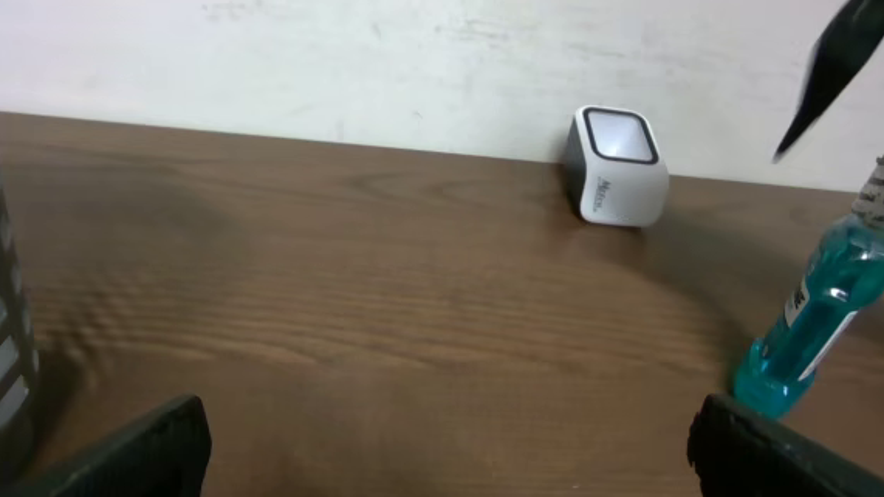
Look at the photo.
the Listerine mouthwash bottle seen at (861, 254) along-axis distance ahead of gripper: 16 cm.
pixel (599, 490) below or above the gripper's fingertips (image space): Below.
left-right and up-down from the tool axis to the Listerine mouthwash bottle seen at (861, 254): Right 22 cm / down 5 cm.
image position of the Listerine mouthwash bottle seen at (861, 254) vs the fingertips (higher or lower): Higher.
